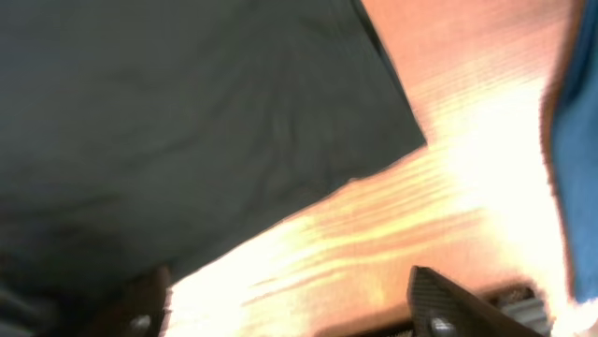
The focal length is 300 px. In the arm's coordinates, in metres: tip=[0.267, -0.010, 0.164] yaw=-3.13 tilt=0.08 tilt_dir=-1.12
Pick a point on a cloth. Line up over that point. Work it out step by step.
Cloth: at (576, 117)
Going straight down, the gripper lands at: (305, 137)
Offset right in the image ≈ 0.213 m
Offset up in the image ≈ 0.022 m
Image right, in the arm's axes = (cos(yaw), sin(yaw)) = (cos(-3.13), sin(-3.13)) = (-1.000, -0.012)
Image up, in the arm's axes = (-sin(yaw), cos(yaw)) = (0.012, -1.000)
Move = offset right · image right + offset up · image up = 0.213 · (-1.000, -0.012) + 0.022 · (0.012, -1.000) = (-0.213, -0.025) m
New position = tip + move = (0.267, -0.010) + (-0.213, -0.025) = (0.054, -0.035) m
Distance to move = √((-0.213)² + (-0.025)²) = 0.214 m
Lined up before the move (within 0.02 m)? 0.214 ≥ 0.02, so no
